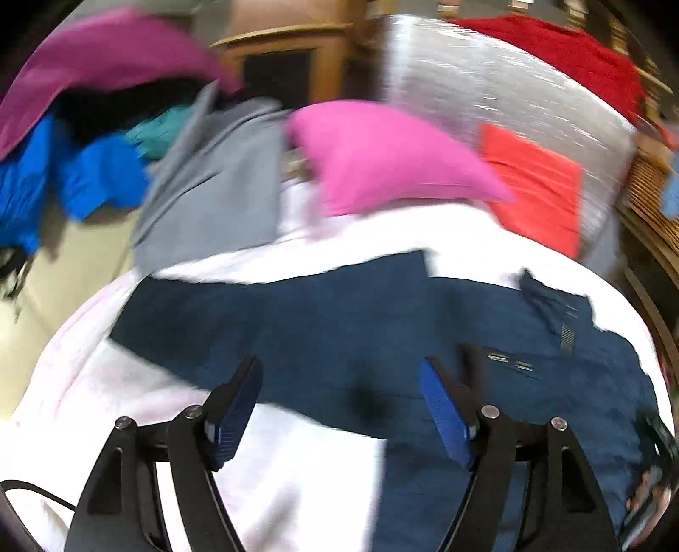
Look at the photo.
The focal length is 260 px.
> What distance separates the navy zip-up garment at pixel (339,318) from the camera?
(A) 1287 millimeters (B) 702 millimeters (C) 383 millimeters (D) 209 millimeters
(D) 209 millimeters
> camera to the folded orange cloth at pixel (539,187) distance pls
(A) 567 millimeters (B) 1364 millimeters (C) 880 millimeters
(A) 567 millimeters
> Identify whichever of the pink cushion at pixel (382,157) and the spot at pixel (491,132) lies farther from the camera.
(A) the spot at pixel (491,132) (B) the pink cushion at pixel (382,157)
(A) the spot at pixel (491,132)
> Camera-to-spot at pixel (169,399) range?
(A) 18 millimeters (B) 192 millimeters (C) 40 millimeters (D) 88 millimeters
(B) 192 millimeters
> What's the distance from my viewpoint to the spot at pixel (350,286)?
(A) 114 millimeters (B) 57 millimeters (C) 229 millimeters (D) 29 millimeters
(C) 229 millimeters
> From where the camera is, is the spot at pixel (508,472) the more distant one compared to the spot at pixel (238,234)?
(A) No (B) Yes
(A) No
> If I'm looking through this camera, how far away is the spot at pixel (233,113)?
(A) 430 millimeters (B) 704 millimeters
(A) 430 millimeters
